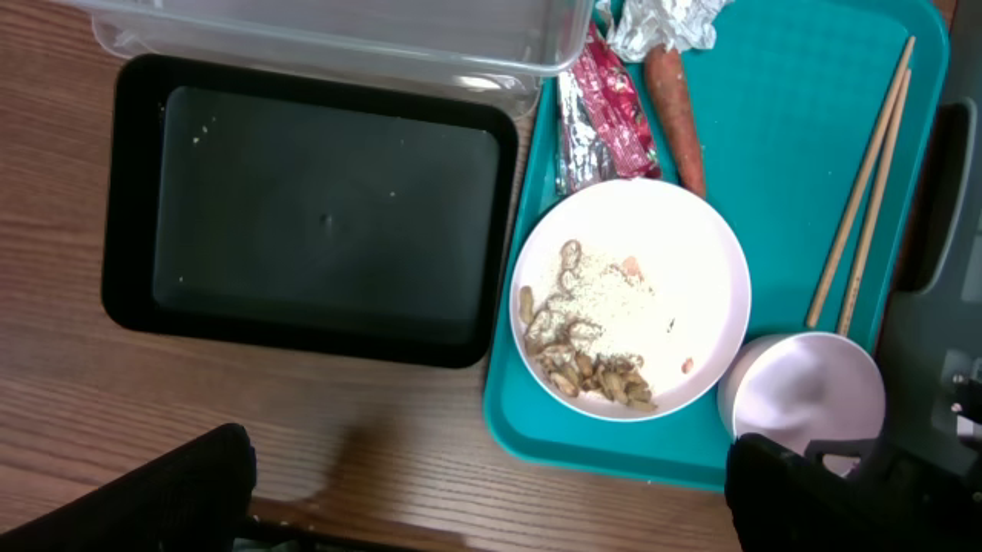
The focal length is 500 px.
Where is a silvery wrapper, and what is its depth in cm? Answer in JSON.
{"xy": [660, 22], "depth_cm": 34.7}
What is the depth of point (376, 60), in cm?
30.2
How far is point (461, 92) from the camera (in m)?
0.351
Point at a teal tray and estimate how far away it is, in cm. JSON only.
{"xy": [789, 83], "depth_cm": 38.9}
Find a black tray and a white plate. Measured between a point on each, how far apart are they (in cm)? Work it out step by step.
Black tray: pixel (312, 192), depth ≈ 37.5 cm
White plate: pixel (639, 216), depth ≈ 38.2 cm
Gap across the image ≈ 24.9 cm
Depth gap = 38.2 − 37.5 = 0.7 cm
Distance = √(gap across the image² + depth gap²) = √(24.9² + 0.7²) = 24.9 cm
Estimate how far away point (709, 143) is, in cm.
38.9
